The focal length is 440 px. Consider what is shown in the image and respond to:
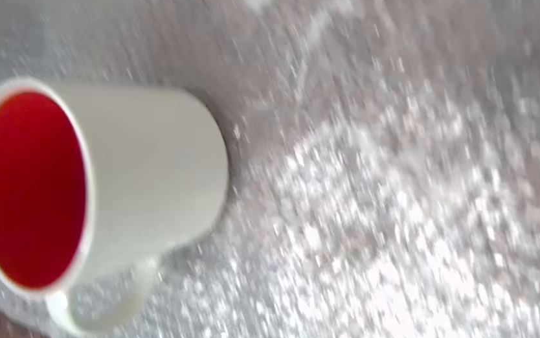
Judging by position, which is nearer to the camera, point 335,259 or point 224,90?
point 335,259

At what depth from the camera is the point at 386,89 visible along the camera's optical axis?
197mm

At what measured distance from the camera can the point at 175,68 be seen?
0.889 feet

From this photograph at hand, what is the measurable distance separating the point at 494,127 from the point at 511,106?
0.011 meters

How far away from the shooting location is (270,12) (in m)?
0.230

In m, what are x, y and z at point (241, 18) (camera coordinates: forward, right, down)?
(0.241, -0.014, -0.077)

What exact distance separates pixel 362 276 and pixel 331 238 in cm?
2.3

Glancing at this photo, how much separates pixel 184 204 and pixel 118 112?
5.1cm

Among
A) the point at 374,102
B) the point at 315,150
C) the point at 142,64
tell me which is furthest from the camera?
the point at 142,64

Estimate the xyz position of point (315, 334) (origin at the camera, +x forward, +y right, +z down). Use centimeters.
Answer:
(23.5, 2.6, 7.9)

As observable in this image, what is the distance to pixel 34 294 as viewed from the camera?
0.210 metres

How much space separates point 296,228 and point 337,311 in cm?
4.4

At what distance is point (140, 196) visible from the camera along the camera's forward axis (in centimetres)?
20.2

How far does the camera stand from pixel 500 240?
0.175m

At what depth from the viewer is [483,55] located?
17.0 centimetres

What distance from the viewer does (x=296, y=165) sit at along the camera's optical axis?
9.09 inches

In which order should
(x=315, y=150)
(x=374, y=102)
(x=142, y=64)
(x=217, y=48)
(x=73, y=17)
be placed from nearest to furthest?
(x=374, y=102) < (x=315, y=150) < (x=217, y=48) < (x=142, y=64) < (x=73, y=17)

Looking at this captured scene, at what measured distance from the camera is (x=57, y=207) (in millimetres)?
247

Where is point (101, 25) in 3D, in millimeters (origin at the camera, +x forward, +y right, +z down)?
(303, -103, -87)

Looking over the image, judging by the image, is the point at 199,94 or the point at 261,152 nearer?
the point at 261,152

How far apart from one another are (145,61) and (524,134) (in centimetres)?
22.1

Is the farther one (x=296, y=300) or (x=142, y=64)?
(x=142, y=64)
